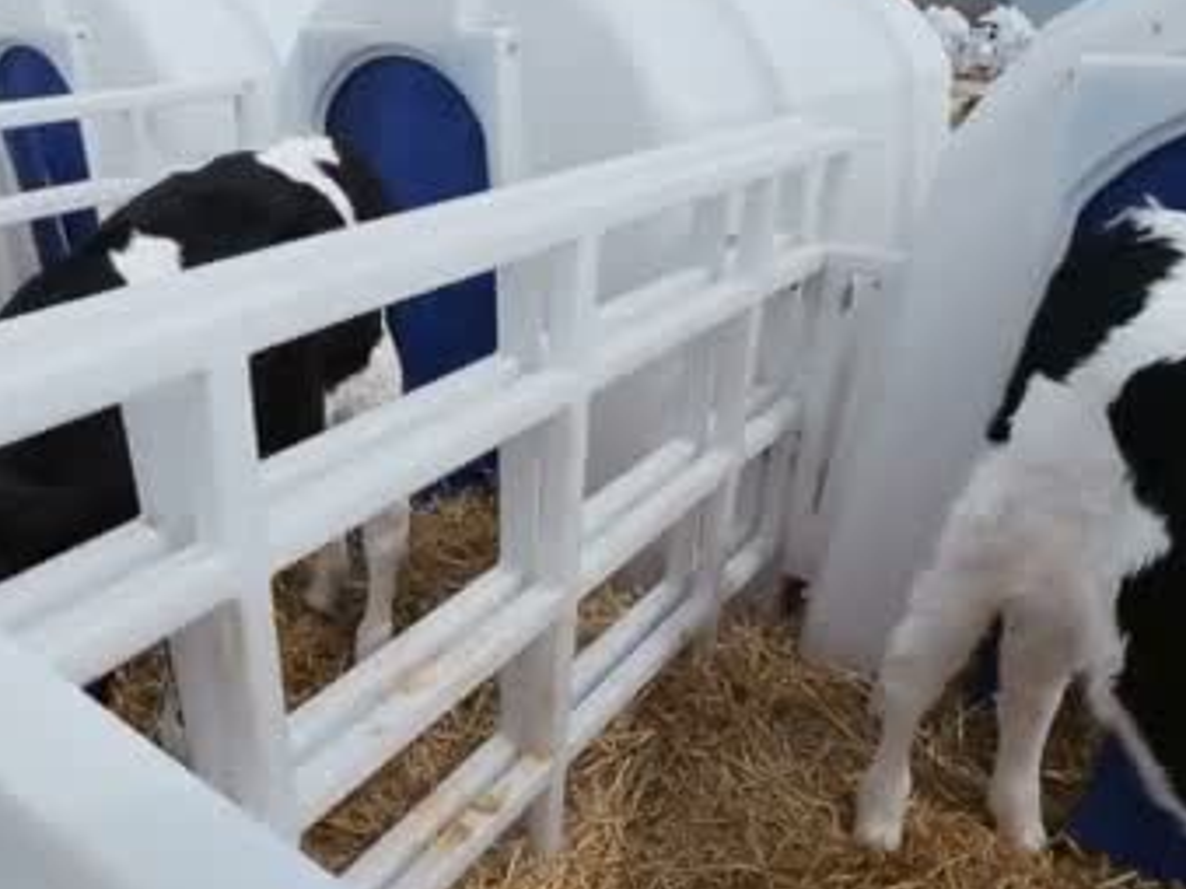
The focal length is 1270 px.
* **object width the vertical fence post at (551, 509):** 0.11 metres
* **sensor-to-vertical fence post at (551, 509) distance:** 1.75 metres
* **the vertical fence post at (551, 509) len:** 0.82 metres
